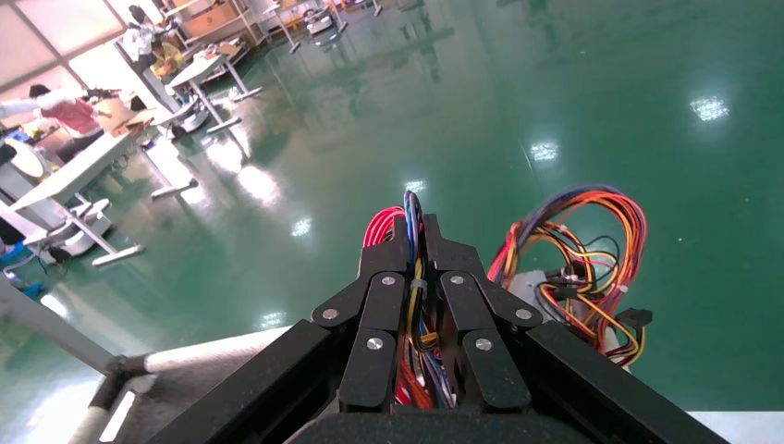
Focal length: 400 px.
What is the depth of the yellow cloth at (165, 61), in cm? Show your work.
Actual span ≈ 44.6 cm
Opposite edges: (157, 76), (174, 47)
Span in the image = √((174 − 157)² + (76 − 47)²) = 34 px
Distance from the camera = focal length × actual span ÷ span in the image = 400 × 44.6 ÷ 34 = 524.7 cm
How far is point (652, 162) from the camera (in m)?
1.706
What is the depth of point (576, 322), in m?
0.299
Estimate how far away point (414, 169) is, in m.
2.501
